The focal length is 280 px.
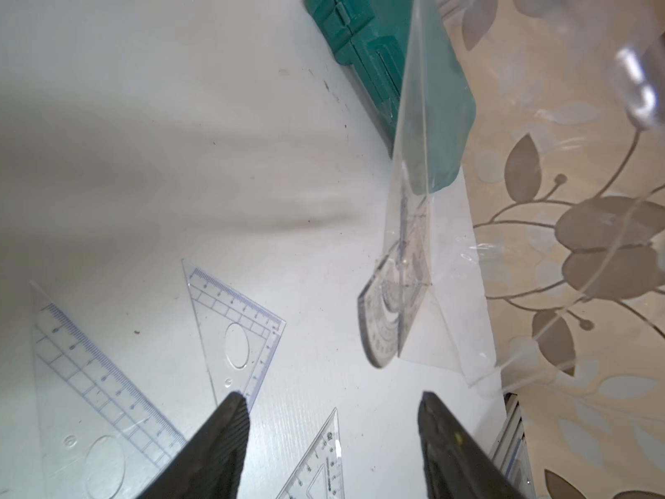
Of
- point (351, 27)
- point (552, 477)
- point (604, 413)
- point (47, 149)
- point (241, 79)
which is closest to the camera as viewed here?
point (47, 149)

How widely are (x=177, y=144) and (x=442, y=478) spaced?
7.87 inches

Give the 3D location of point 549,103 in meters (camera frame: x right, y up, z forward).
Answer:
(0.368, 0.231, 0.469)

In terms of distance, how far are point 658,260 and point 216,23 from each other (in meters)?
0.617

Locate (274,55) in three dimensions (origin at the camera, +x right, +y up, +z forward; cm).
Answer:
(-4.9, 15.3, 23.4)

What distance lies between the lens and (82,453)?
0.422 ft

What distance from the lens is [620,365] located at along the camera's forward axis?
442mm

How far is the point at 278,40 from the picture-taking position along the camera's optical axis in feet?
0.785

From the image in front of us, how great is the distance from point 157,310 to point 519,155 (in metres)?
0.587

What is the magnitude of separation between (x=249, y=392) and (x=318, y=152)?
191 millimetres

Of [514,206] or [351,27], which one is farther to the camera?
[514,206]

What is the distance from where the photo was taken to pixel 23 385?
0.390ft

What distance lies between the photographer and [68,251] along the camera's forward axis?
5.26 inches

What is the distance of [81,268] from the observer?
0.446ft

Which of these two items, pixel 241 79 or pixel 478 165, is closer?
pixel 241 79

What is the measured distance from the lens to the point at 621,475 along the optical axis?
1.497ft

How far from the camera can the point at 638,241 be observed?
16.30 inches

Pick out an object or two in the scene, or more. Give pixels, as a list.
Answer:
- pouch (424, 151)
